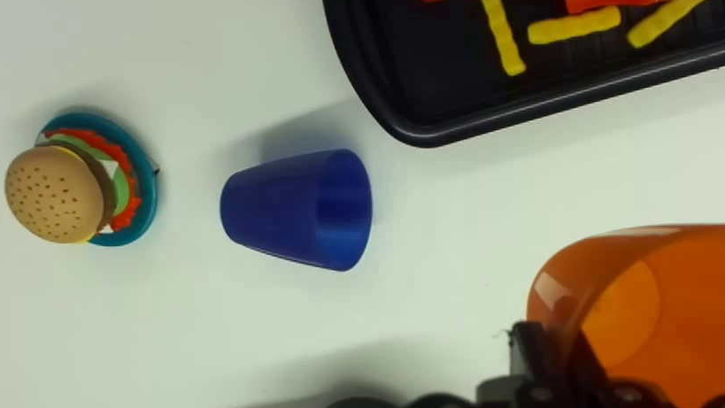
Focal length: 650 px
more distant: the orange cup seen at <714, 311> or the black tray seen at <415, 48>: The black tray.
